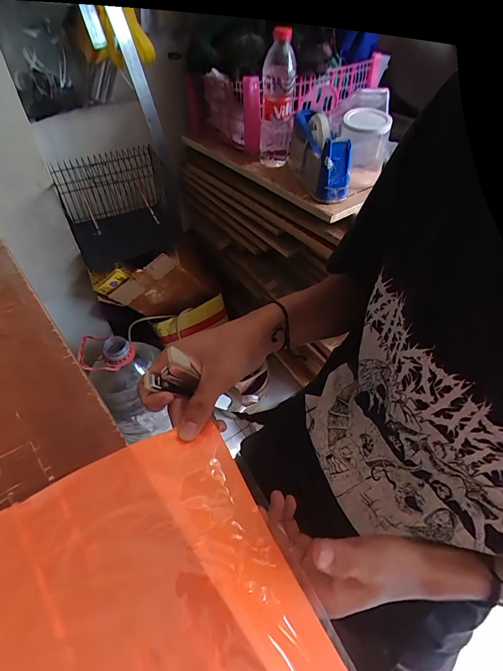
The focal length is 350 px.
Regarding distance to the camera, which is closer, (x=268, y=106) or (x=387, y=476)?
(x=387, y=476)

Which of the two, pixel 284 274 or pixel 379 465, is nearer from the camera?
pixel 379 465

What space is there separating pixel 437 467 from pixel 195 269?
85.3 centimetres

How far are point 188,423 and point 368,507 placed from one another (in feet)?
0.735

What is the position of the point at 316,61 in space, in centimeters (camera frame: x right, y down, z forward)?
(13.8, -58.6, 74.9)

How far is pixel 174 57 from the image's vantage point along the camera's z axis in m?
0.889

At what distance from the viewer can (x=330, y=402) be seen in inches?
15.91

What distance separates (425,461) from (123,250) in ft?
3.220

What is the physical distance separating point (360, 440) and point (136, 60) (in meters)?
0.737

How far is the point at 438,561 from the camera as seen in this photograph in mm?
278

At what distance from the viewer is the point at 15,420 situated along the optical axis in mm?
276

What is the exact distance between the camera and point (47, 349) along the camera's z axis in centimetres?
31.7

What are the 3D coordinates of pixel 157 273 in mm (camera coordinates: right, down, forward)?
(-241, -159, 896)

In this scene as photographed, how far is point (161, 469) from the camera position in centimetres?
26.2

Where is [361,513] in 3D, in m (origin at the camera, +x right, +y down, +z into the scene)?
(0.118, 0.189, 0.374)

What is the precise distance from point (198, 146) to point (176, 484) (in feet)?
2.831

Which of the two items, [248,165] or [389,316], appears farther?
[248,165]

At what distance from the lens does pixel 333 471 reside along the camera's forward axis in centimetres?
39.9

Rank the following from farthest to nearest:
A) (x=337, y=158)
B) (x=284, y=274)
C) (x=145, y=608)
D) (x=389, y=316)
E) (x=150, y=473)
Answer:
(x=284, y=274) > (x=337, y=158) > (x=389, y=316) > (x=150, y=473) > (x=145, y=608)

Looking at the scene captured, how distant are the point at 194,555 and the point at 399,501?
0.699 ft

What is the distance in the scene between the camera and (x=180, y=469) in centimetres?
26.7

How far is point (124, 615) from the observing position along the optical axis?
0.207 metres

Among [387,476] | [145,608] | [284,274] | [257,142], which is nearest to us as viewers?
[145,608]
